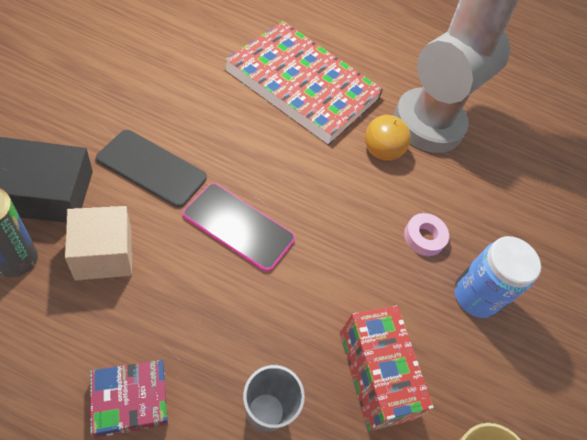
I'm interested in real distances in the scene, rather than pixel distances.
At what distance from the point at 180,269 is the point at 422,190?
0.417 m

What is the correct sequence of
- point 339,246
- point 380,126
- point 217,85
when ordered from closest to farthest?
point 339,246 → point 380,126 → point 217,85

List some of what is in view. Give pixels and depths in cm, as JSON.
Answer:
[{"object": "phone", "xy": [151, 168], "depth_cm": 80.4}, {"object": "box", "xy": [384, 368], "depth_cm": 62.8}]

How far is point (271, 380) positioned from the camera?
2.047ft

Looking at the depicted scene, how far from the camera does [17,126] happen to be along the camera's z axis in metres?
0.816

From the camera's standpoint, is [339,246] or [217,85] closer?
[339,246]

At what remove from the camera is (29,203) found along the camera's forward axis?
2.317ft

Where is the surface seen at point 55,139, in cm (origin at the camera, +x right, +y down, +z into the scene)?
(-35.8, -12.1, 81.4)

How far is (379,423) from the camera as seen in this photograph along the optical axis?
2.010 feet

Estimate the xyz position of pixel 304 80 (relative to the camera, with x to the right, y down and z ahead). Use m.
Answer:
(0.021, -0.248, 0.932)

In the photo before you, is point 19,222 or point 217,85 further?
point 217,85

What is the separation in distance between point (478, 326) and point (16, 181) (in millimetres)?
664

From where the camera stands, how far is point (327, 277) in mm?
761

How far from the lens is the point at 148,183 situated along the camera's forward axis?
78.8 centimetres

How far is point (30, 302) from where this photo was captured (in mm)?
678

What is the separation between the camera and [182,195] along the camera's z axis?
2.582 ft

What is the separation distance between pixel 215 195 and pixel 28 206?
0.808ft

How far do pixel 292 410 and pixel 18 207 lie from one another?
44.4 centimetres
